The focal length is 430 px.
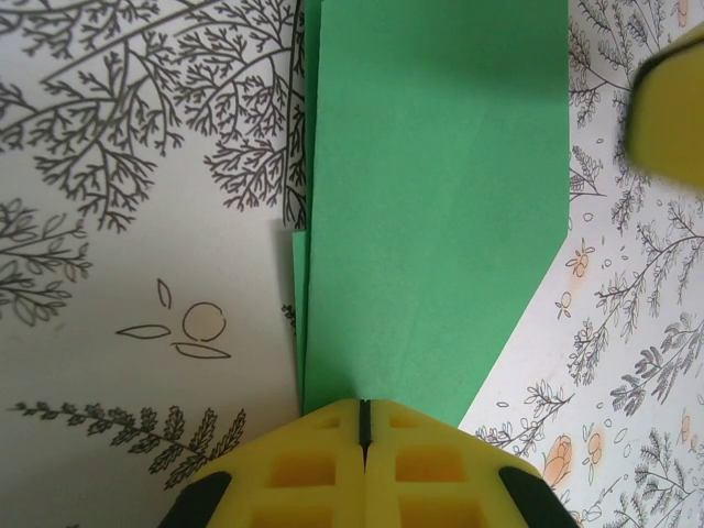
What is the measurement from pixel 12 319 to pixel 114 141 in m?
0.030

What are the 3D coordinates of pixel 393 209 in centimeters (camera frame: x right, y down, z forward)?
(0.8, -1.2, 9.5)

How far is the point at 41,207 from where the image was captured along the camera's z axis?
0.061 meters

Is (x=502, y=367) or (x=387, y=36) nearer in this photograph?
(x=387, y=36)

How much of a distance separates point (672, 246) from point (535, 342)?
0.367 feet

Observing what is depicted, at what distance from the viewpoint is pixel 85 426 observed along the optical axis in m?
0.066

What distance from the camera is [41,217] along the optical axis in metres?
0.061

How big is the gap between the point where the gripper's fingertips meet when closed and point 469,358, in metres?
0.038

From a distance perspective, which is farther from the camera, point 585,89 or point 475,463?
point 585,89

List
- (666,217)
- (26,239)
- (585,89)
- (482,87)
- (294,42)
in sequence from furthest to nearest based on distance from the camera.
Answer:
1. (666,217)
2. (585,89)
3. (482,87)
4. (294,42)
5. (26,239)

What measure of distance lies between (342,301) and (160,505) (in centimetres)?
4.9

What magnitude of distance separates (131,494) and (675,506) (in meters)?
0.270

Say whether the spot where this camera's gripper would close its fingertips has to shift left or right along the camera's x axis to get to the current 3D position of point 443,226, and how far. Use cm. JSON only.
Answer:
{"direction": "right", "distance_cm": 2.0}

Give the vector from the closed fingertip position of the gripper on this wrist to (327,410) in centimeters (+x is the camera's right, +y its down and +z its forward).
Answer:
(-0.7, -0.6, -1.0)

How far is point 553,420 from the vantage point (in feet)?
0.479

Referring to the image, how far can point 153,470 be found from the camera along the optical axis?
2.85 inches

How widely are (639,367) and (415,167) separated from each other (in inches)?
6.09

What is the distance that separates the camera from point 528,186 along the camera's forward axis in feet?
0.413

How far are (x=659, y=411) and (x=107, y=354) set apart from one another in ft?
0.767

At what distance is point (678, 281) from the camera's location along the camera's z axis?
0.203 meters

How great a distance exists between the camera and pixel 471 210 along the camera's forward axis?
0.365ft

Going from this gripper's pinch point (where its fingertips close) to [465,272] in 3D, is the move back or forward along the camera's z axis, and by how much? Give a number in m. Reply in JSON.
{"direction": "forward", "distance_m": 0.018}

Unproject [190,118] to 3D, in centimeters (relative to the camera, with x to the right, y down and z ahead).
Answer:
(-2.8, -2.5, 7.2)

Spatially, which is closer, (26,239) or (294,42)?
(26,239)

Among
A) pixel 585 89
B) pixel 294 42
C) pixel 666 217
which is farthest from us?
pixel 666 217

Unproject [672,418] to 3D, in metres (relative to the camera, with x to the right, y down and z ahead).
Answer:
(0.158, 0.077, 0.211)

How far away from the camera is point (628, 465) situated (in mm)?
185
